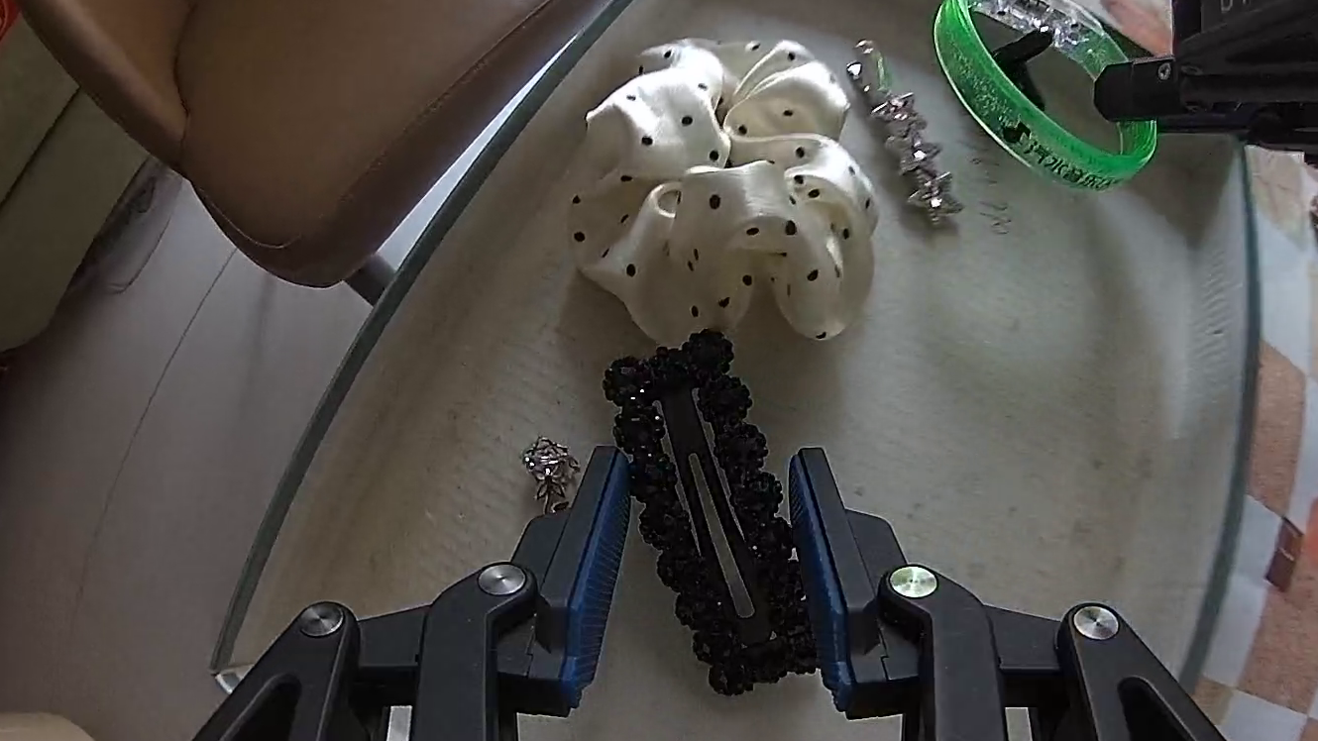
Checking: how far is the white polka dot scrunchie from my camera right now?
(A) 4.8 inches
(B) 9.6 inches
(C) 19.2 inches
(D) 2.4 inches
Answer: A
